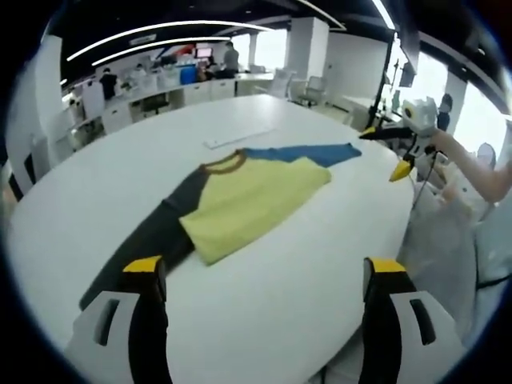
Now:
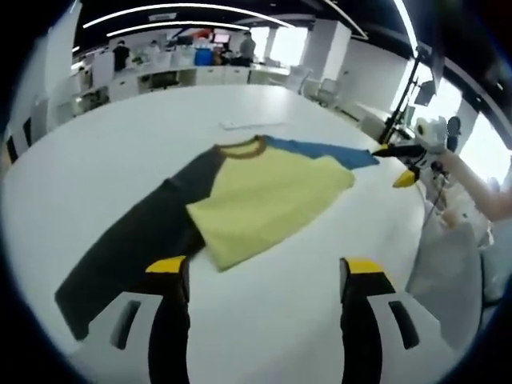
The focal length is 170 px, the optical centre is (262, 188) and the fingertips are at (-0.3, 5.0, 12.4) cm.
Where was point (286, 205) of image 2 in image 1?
[263, 208]
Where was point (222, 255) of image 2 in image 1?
[208, 254]
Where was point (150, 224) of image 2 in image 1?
[152, 237]
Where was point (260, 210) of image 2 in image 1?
[240, 214]
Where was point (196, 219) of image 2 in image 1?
[187, 229]
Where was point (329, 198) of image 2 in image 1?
[303, 197]
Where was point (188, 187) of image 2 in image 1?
[180, 204]
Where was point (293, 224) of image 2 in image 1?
[268, 223]
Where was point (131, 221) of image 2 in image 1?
[138, 236]
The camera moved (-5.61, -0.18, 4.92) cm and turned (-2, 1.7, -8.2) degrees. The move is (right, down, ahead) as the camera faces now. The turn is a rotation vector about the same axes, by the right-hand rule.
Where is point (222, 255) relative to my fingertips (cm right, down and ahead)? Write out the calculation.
Same point in image 1: (208, 254)
Lens distortion: too large to triangulate
Depth by eye ≈ 19.9 cm
Right of the camera ≈ -5.1 cm
Down from the camera ≈ 8.5 cm
Offset = (right, down, depth) − fingertips = (-5.1, 8.5, 19.9) − (-0.3, 5.0, 12.4) = (-4.8, 3.5, 7.5) cm
Between the fingers? no
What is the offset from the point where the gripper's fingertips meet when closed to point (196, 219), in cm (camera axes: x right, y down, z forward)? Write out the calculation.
Same point in image 1: (187, 229)
Lens distortion: too large to triangulate
Depth by eye ≈ 22.0 cm
Right of the camera ≈ -9.1 cm
Down from the camera ≈ 4.4 cm
Offset = (right, down, depth) − fingertips = (-9.1, 4.4, 22.0) − (-0.3, 5.0, 12.4) = (-8.8, -0.6, 9.6) cm
Between the fingers? no
